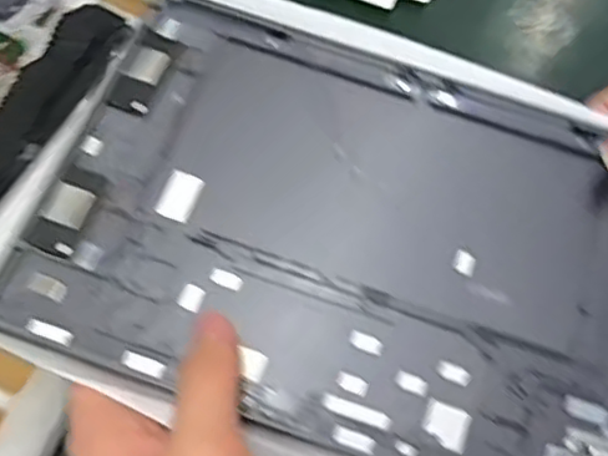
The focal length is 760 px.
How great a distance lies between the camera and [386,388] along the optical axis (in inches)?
10.98

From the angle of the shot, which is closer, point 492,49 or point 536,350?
point 536,350

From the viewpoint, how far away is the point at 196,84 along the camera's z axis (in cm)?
33.0

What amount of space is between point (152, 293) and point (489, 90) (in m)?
0.168

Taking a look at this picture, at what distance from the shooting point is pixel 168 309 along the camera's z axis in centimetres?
28.8

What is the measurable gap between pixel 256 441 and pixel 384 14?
0.354 metres

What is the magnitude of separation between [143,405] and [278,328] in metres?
0.056

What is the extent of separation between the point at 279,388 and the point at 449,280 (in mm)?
79

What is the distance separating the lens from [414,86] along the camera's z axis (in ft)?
1.089

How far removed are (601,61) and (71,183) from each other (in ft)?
1.278

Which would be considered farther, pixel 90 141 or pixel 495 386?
pixel 90 141

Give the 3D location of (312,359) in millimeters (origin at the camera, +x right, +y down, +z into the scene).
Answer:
(3, 49, 282)

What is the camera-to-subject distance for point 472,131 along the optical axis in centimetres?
32.6

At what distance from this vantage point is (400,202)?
0.312 meters

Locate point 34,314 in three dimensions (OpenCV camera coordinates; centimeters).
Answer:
(-10.0, 3.2, 28.3)

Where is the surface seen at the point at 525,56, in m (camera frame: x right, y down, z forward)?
(0.157, -0.121, 0.536)

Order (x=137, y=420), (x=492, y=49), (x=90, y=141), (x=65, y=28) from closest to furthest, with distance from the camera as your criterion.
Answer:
(x=137, y=420) → (x=90, y=141) → (x=65, y=28) → (x=492, y=49)

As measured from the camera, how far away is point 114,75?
1.073 feet

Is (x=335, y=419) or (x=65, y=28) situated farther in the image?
(x=65, y=28)

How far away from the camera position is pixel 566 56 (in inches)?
21.05

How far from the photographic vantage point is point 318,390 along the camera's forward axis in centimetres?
27.7

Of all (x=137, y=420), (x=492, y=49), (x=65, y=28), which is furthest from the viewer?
(x=492, y=49)

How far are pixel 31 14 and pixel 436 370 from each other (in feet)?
1.190
